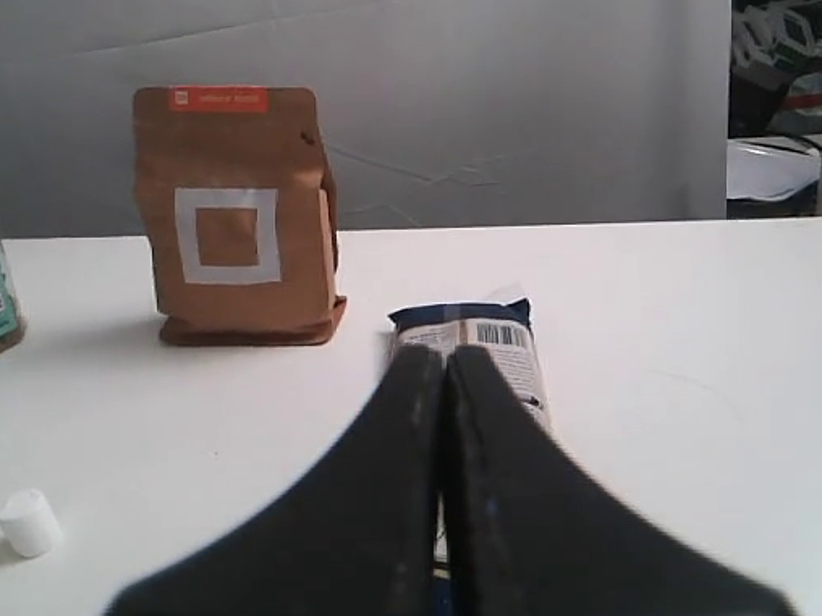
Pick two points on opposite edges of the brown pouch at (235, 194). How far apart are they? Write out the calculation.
Real size ≈ 18.6 cm
Edge pixels: (226, 86), (248, 343)
Size in pixels = √((248 - 226)² + (343 - 86)²) = 258 px
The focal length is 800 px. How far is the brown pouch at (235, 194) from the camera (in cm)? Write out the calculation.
Distance = focal length · real size / size in pixels = 800 · 18.6 / 258 = 57.7 cm
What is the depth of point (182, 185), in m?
0.546
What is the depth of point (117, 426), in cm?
49.6
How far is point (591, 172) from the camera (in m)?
1.011
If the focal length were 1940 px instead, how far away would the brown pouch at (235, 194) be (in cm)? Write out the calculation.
Distance = focal length · real size / size in pixels = 1940 · 18.6 / 258 = 139.9 cm
